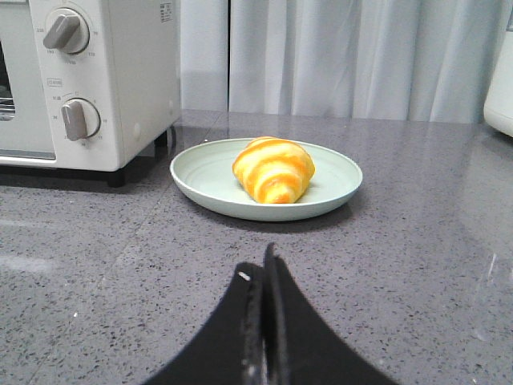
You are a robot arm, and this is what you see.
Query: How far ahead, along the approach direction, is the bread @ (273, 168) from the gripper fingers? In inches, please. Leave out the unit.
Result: 9.8
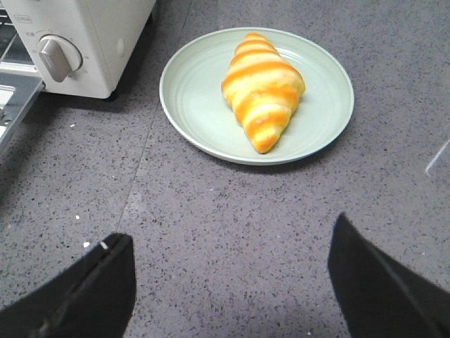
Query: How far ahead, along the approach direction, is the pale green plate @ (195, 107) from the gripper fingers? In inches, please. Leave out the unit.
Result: 10.2
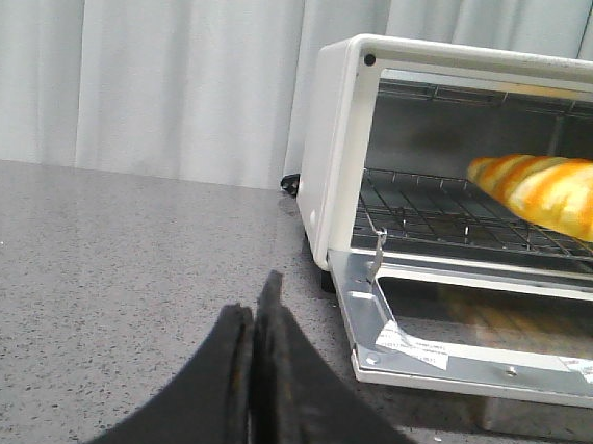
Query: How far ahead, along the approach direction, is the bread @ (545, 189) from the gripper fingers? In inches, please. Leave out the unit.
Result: 11.0
